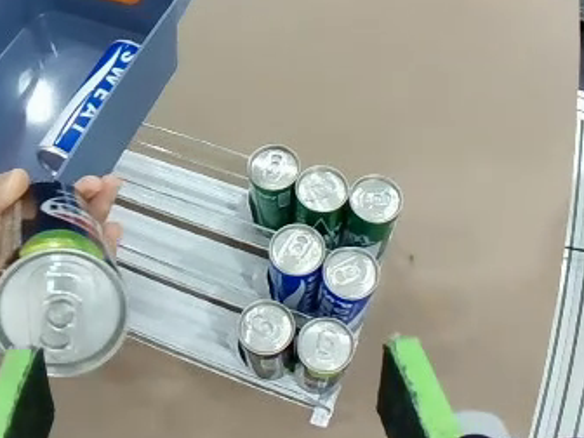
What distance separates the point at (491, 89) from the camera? 83.7 centimetres
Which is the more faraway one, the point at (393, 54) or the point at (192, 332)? The point at (393, 54)
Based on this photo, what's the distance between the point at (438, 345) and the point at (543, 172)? 27.6 centimetres
